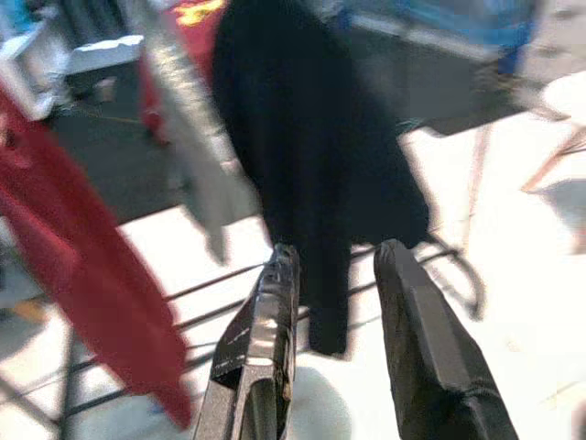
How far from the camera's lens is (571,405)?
0.767 metres

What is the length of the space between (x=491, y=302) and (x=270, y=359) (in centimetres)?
104.9

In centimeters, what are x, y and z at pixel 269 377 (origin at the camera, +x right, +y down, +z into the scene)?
(-0.4, 2.5, 6.1)

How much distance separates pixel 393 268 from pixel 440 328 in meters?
0.021

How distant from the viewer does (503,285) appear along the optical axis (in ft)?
3.245

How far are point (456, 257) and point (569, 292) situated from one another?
29.3cm

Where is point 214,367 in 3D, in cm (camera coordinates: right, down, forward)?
(-1.4, 2.5, 6.5)

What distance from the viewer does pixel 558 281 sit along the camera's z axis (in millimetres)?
970

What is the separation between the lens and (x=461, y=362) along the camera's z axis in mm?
63

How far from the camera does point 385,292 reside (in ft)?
0.290

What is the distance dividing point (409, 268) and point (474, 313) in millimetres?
988

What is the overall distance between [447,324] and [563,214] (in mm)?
1343

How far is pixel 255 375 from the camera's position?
0.061m

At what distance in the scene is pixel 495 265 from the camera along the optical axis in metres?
1.042

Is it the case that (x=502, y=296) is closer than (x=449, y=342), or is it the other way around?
(x=449, y=342)

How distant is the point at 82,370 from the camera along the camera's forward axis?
91.7 centimetres

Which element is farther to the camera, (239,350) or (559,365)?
(559,365)

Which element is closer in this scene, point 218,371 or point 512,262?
point 218,371

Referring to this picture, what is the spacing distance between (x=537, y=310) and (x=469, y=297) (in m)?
0.154

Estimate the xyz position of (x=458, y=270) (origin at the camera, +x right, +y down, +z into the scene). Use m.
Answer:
(0.459, 0.144, 1.062)

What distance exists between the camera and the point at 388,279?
0.288 feet
